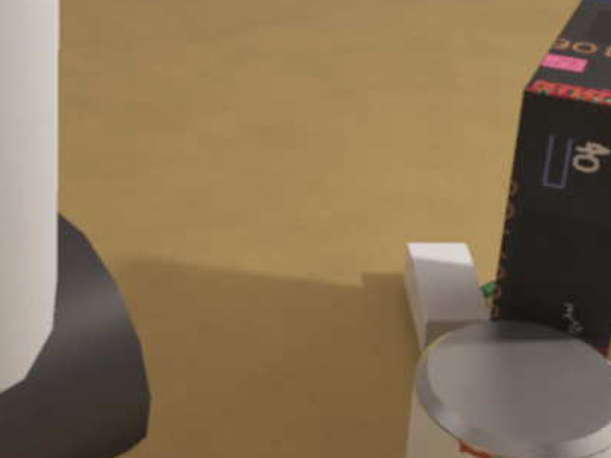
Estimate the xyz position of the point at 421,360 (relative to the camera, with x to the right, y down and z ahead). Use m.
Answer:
(0.041, 0.047, 0.354)

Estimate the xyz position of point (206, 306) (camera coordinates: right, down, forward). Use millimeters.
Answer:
(-56, 44, 566)

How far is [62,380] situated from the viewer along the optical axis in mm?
305

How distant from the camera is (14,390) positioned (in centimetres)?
29.7

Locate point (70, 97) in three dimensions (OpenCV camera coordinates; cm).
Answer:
(-19.2, -10.7, 81.6)

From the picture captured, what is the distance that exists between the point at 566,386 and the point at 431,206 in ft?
1.120

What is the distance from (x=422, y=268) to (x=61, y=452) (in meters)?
0.287

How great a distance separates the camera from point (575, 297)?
36.9 cm

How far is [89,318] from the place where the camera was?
12.35 inches

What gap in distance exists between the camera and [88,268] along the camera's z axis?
32.1 centimetres

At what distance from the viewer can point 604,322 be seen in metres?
0.369

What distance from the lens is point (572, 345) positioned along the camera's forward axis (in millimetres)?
359

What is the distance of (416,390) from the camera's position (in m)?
0.341

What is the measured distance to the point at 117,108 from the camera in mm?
800
